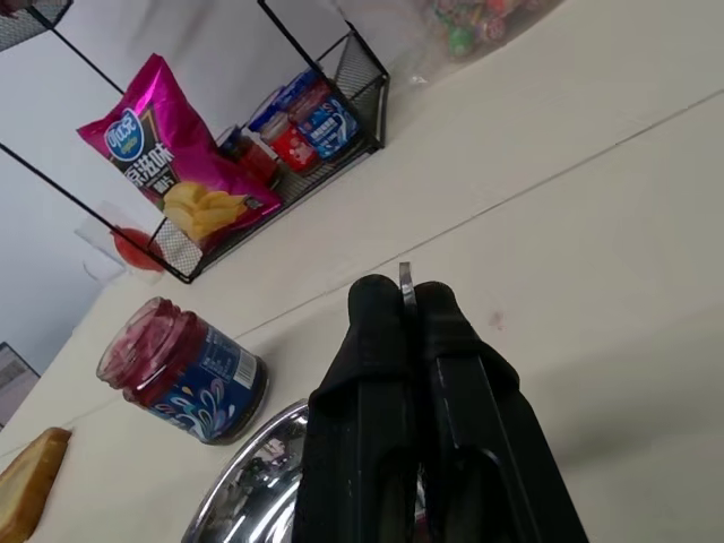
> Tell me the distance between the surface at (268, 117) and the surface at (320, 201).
approx 11.3 centimetres
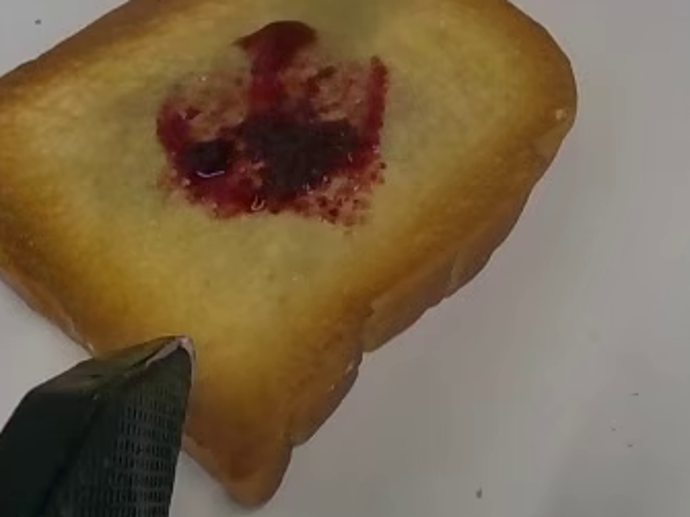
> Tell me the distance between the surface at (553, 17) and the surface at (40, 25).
approx 14.5 centimetres
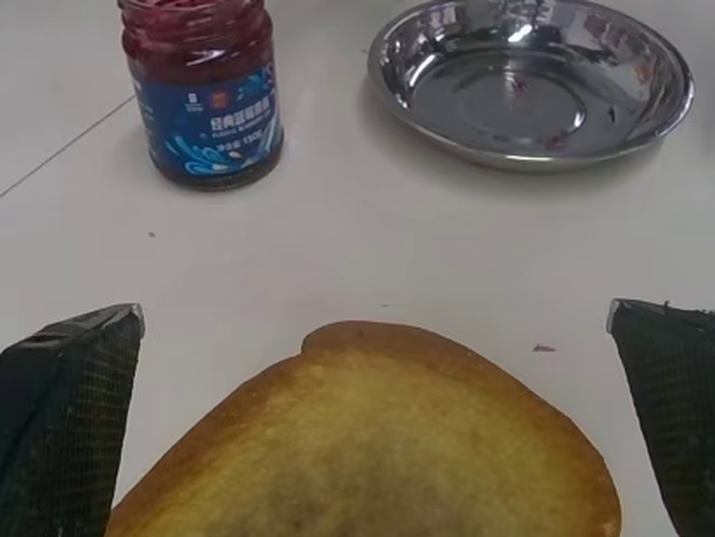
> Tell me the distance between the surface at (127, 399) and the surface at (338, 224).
approx 18.5 centimetres
